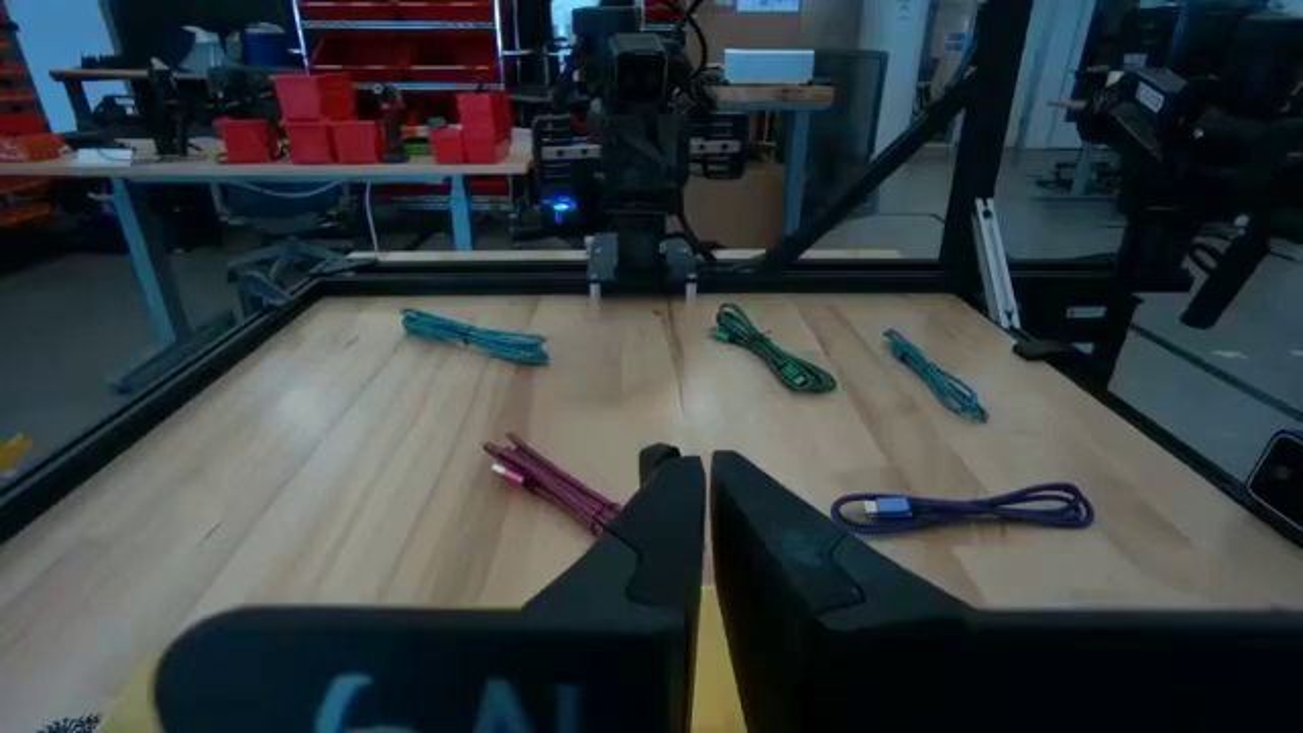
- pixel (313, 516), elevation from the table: 0.0 in.
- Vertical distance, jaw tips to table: 7.3 in.
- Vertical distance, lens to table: 9.9 in.
